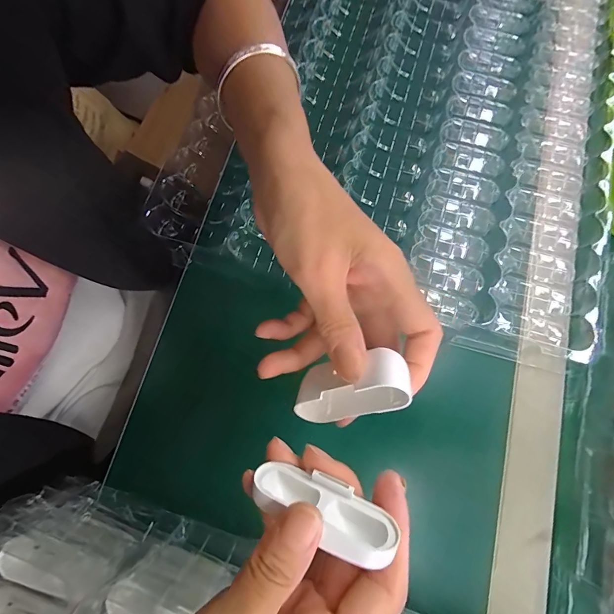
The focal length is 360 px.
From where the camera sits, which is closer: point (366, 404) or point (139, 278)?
point (366, 404)

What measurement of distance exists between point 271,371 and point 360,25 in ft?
1.320

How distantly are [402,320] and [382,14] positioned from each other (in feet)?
1.286

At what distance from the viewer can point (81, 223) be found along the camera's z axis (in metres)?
0.252

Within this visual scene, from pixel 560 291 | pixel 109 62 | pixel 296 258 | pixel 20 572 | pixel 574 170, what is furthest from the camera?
pixel 574 170

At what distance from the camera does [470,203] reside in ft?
1.108

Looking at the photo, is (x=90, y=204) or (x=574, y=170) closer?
(x=90, y=204)

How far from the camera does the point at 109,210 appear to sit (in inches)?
10.38

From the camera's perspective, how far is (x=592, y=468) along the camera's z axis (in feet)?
0.910

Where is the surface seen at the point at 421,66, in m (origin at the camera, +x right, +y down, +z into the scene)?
(0.122, -0.257, 0.383)

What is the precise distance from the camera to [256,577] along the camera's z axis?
134mm

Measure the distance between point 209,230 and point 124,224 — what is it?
0.073m

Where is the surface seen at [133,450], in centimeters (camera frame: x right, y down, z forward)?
(-14.5, 11.9, 29.8)

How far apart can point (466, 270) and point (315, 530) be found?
262mm

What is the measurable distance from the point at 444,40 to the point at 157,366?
45.3 centimetres

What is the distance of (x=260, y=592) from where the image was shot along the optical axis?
13.0cm

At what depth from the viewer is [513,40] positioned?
0.389 meters

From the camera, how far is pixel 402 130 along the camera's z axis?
0.363 metres

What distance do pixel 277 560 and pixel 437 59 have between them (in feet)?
1.525

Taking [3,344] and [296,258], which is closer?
[296,258]

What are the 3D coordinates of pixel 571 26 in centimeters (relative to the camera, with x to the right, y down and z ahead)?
(29.0, -30.7, 39.2)

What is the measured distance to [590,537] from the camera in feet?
0.876

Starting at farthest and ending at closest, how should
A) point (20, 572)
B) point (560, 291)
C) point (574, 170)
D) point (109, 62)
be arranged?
point (574, 170), point (560, 291), point (109, 62), point (20, 572)
